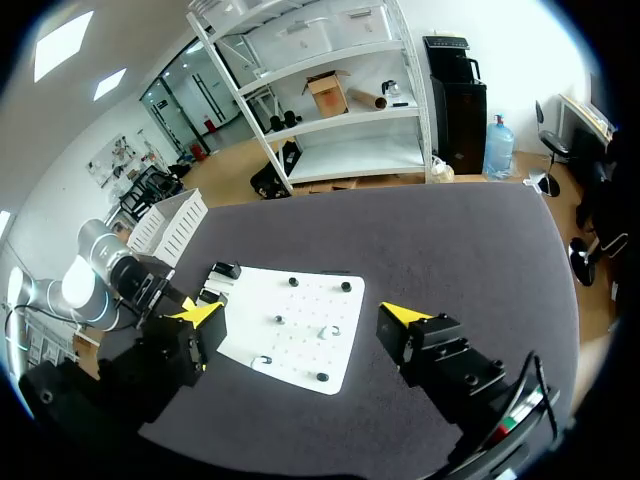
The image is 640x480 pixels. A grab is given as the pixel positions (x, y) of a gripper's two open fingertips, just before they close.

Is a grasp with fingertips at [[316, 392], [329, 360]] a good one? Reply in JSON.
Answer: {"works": true}

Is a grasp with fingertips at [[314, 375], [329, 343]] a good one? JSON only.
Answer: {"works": false, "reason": "slips"}

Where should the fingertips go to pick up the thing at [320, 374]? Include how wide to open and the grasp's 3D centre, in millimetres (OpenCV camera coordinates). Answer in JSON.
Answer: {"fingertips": [[318, 388], [330, 365]], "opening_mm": 32, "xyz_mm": [19, 168, 204]}

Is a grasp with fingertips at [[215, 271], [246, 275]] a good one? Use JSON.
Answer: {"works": true}

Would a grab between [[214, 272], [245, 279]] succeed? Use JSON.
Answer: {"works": true}

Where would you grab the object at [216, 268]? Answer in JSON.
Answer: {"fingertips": [[227, 290], [238, 257]]}

